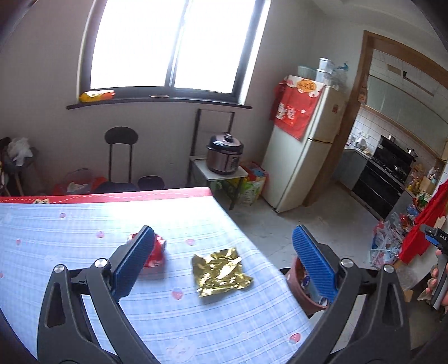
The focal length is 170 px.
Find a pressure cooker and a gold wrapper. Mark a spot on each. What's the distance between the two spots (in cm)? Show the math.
Pressure cooker: at (224, 152), depth ~ 122.8 cm
Gold wrapper: at (218, 272), depth ~ 37.1 cm
Offset in the image plane ~ 41.9 cm
Depth offset = 122.8 - 37.1 = 85.7 cm
Distance = sqrt(offset in the image plane**2 + depth offset**2) = sqrt(41.9**2 + 85.7**2) = 95.4 cm
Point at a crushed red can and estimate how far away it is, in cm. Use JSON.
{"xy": [156, 258], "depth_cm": 34.4}
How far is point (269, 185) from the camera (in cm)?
180.2
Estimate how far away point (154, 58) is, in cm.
100.3
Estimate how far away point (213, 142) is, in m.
1.249
